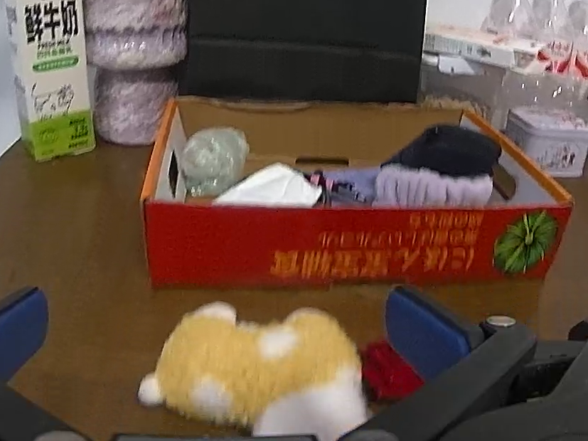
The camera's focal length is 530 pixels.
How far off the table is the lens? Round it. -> Around 0.24 metres.
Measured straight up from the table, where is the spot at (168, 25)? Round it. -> Around 0.14 metres.
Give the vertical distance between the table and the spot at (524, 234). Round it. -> Around 0.05 metres.
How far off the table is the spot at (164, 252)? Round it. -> Around 0.03 metres.
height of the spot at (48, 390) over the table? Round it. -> Around 0.00 metres.
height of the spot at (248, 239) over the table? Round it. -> Around 0.05 metres.
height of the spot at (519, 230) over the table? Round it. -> Around 0.05 metres.
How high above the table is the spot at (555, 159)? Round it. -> Around 0.02 metres.
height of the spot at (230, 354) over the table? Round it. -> Around 0.06 metres.
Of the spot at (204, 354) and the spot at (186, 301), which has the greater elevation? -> The spot at (204, 354).
